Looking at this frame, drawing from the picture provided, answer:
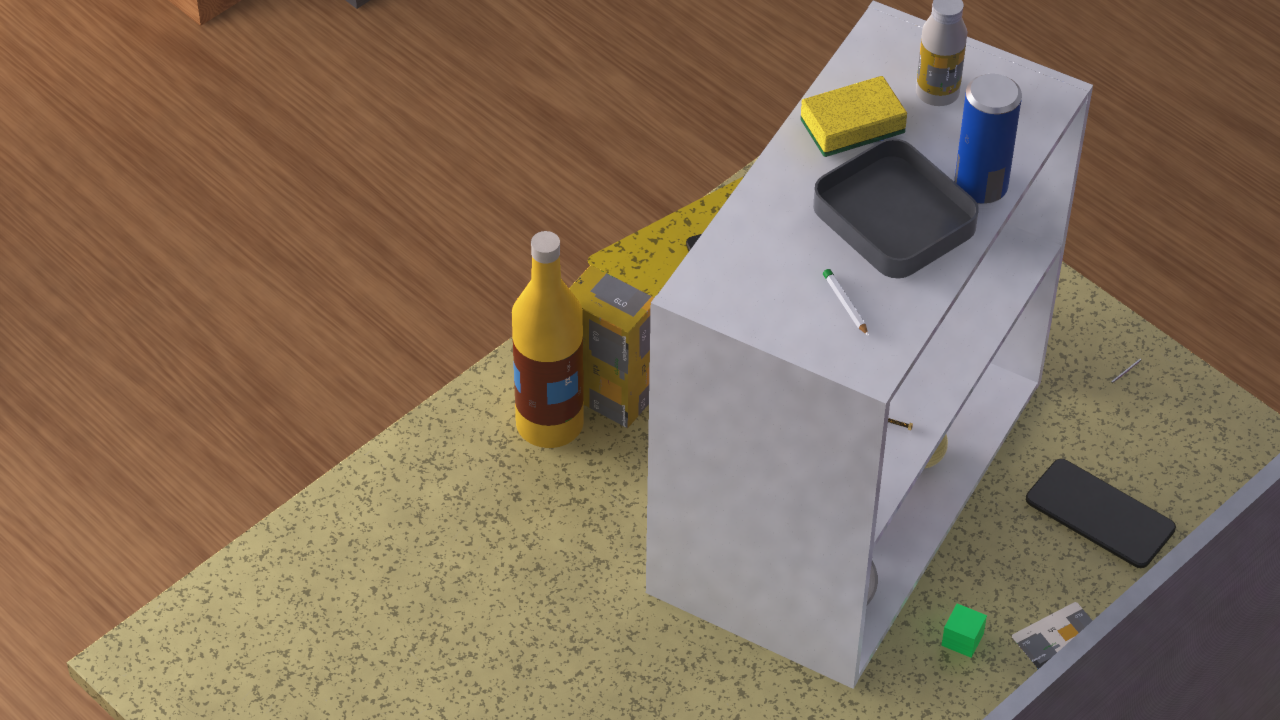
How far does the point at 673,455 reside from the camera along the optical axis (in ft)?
9.919

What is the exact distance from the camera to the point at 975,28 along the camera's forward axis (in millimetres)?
4726

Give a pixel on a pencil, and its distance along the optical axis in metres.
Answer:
(845, 300), 2.857 metres

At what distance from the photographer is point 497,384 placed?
341.3cm

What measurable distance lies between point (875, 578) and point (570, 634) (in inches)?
12.90

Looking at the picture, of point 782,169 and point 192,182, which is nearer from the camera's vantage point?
point 782,169

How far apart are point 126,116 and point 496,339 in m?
0.722

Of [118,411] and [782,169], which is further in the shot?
[118,411]

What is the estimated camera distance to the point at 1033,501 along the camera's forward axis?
330.4 centimetres

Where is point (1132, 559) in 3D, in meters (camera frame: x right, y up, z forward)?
(0.530, -0.215, 3.255)

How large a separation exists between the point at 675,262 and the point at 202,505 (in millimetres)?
924

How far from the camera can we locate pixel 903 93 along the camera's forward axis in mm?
3044

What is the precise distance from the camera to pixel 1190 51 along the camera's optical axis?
15.412 ft

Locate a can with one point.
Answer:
[988, 137]

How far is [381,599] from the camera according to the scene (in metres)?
3.224

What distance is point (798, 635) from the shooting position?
10.295 ft

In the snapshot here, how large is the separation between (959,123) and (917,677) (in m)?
0.588

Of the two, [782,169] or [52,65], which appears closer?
[782,169]

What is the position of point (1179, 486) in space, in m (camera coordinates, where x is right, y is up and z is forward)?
(0.594, -0.139, 3.329)
